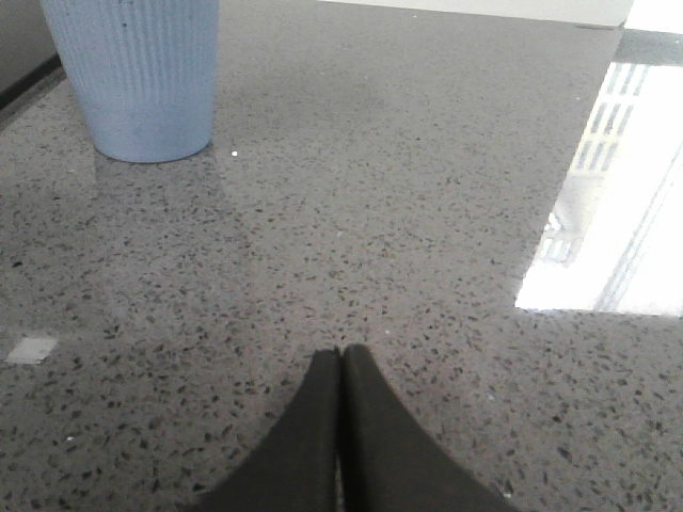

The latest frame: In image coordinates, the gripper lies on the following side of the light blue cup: right.
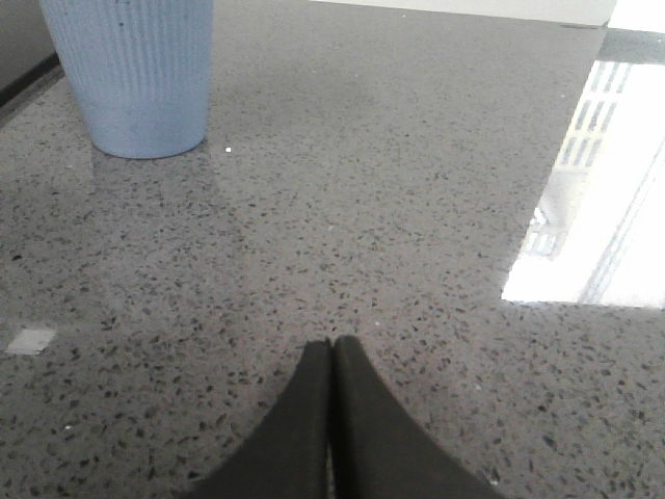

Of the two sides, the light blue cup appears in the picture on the left.
